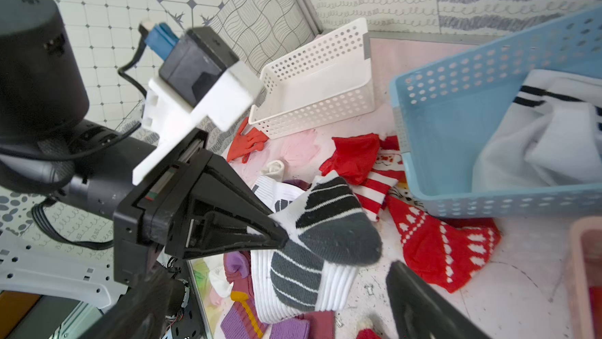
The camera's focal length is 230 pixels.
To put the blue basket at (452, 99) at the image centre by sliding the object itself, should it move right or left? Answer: Left
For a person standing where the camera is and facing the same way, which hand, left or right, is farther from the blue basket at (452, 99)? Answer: Left
